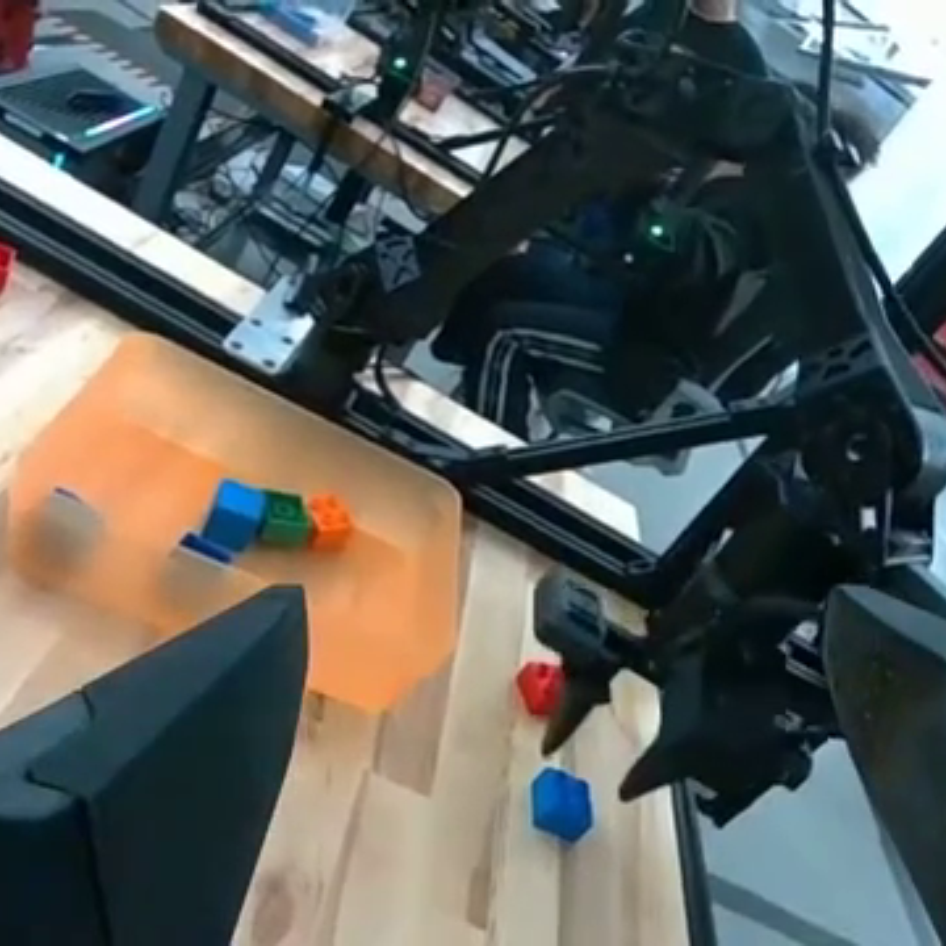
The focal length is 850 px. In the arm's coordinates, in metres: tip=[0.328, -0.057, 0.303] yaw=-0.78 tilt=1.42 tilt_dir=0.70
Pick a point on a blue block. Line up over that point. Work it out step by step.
Blue block: at (561, 805)
Spot straight below the gripper: below the picture
Gap right in the picture ≈ 0.211 m
Gap up in the picture ≈ 0.265 m
Picture right, in the arm's axes = (cos(yaw), sin(yaw)) = (cos(-0.78), sin(-0.78)) = (0.711, -0.703)
Picture up, in the arm's axes = (-sin(yaw), cos(yaw)) = (0.703, 0.711)
Move = gap right × picture right + gap up × picture up = 0.211 × (0.711, -0.703) + 0.265 × (0.703, 0.711) = (0.336, 0.040) m
Target = tip + move = (0.328, -0.057) + (0.336, 0.040) = (0.664, -0.017) m
Length of the move = √(0.336² + 0.040²) = 0.338 m
Already lined up (within 0.02 m)? 0.338 ≥ 0.02, so no
